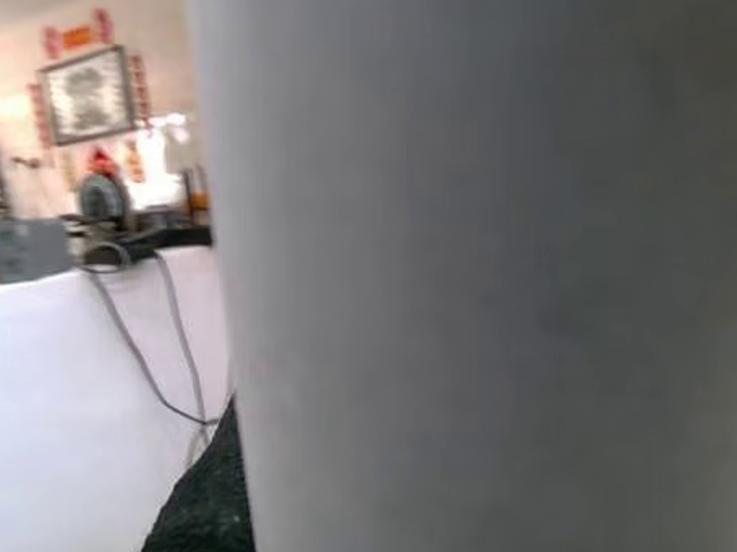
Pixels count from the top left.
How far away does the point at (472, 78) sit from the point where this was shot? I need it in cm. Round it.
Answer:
Around 4 cm.
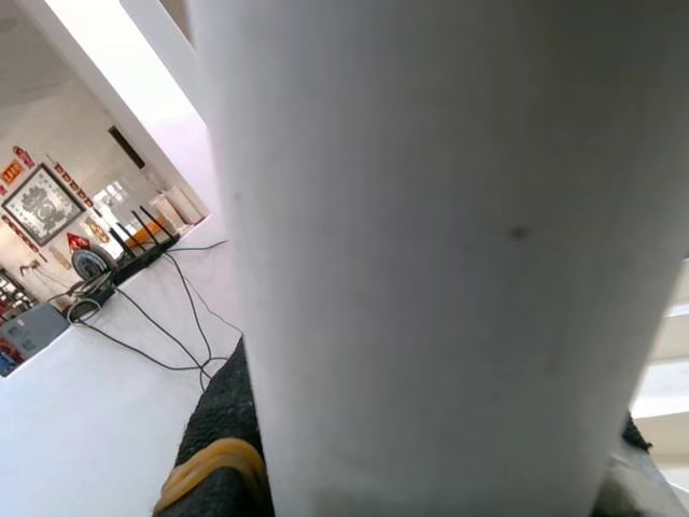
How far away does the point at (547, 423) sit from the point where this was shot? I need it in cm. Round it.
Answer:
Around 6 cm.
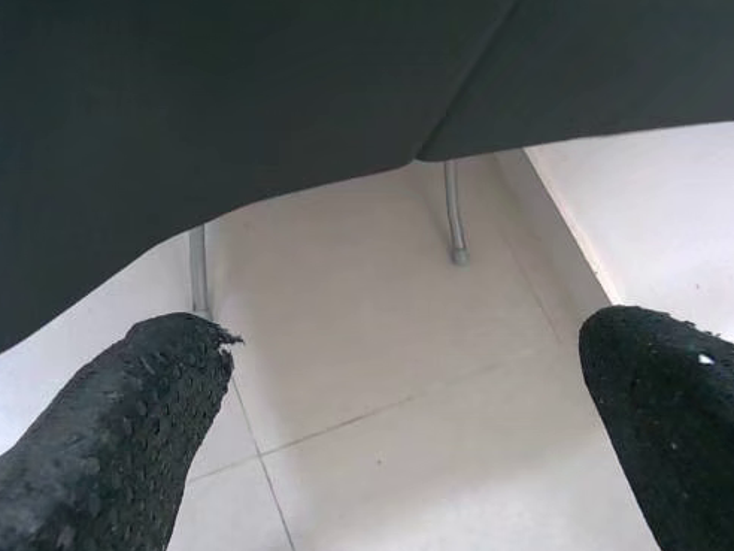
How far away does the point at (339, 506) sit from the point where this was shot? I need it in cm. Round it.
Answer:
Around 81 cm.
